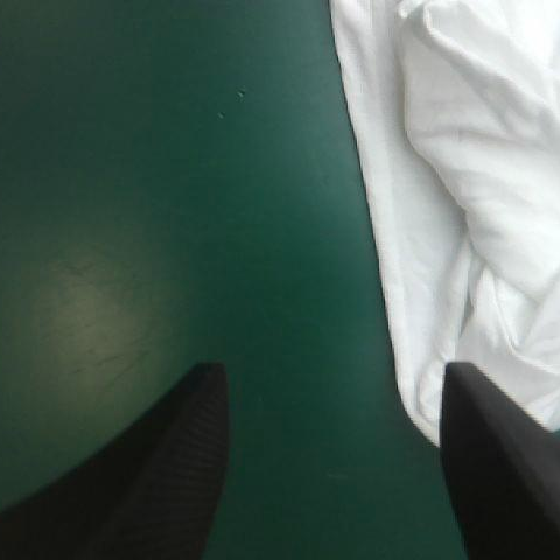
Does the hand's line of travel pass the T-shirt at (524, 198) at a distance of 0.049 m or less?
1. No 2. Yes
1.
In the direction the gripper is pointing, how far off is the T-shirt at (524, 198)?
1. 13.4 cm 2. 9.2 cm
1.
